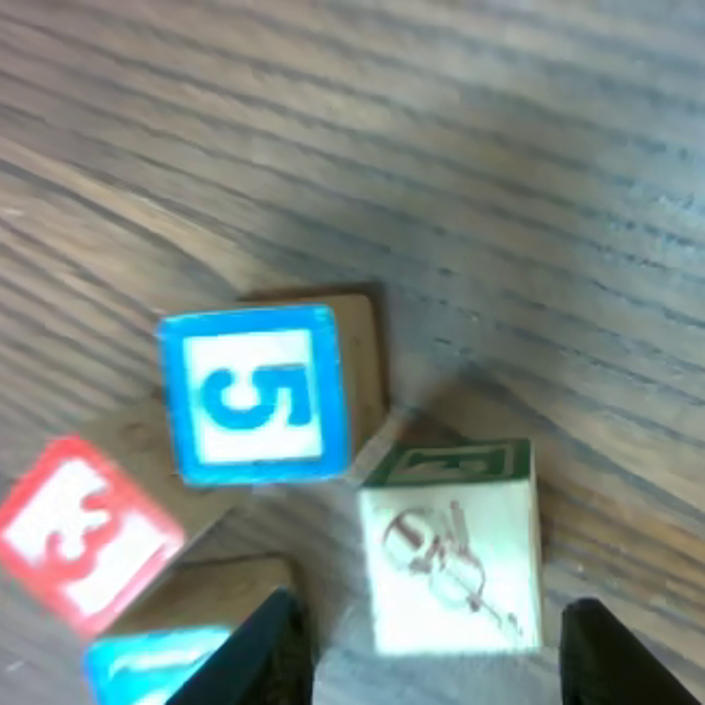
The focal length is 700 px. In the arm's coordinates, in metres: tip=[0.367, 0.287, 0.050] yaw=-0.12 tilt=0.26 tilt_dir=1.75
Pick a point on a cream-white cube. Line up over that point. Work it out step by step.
Cream-white cube: pixel (447, 496)
Going straight down, the gripper lands at: (464, 555)
Gap right in the image ≈ -0.003 m
Gap up in the image ≈ 0.011 m
Image right, in the arm's axes = (cos(yaw), sin(yaw)) = (cos(-0.12), sin(-0.12)) = (0.993, -0.120)
Image up, in the arm's axes = (-sin(yaw), cos(yaw)) = (0.120, 0.993)
Move = gap right × image right + gap up × image up = -0.003 × (0.993, -0.120) + 0.011 × (0.120, 0.993) = (-0.002, 0.011) m
Target = tip + move = (0.367, 0.287) + (-0.002, 0.011) = (0.365, 0.298) m
Distance to move = √((-0.002)² + 0.011²) = 0.011 m
Lined up before the move (within 0.02 m)? 0.011 < 0.02, so yes
